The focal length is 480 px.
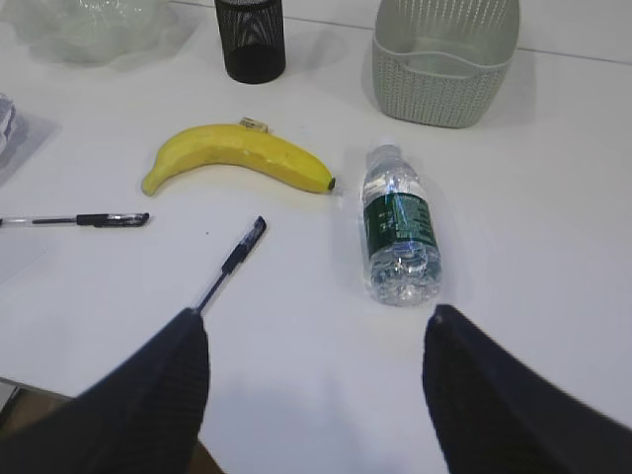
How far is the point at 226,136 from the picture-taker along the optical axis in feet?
1.661

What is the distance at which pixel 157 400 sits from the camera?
8.5cm

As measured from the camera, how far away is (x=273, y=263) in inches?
17.76

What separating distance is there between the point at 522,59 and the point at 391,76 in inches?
9.46

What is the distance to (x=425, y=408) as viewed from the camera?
0.369m

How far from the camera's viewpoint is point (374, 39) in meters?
0.517

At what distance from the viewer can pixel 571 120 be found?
1.884ft

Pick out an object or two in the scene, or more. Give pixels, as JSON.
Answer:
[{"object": "water bottle", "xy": [399, 225]}]

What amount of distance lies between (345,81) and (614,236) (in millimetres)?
353

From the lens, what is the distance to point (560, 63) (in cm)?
64.6

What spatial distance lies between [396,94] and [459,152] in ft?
0.315

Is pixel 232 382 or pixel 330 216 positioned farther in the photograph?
pixel 330 216

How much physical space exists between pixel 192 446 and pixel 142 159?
0.476 m

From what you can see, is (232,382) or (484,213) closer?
(232,382)

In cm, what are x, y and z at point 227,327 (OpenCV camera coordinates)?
(-7.6, 9.3, 41.2)

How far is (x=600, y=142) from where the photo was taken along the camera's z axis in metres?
0.550

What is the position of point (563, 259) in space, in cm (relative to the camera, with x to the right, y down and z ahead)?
(22.8, 3.8, 45.2)
